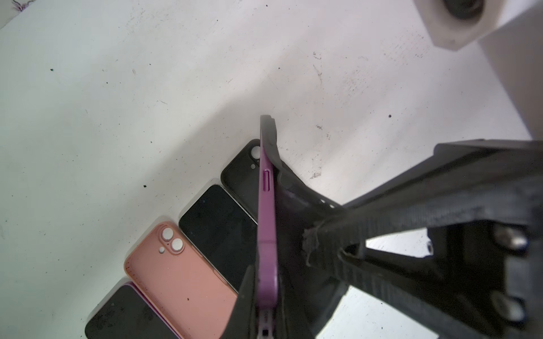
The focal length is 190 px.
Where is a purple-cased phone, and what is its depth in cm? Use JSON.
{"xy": [266, 236], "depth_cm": 7.5}
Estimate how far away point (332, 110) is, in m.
0.269
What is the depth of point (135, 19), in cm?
28.4
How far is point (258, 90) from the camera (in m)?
0.271
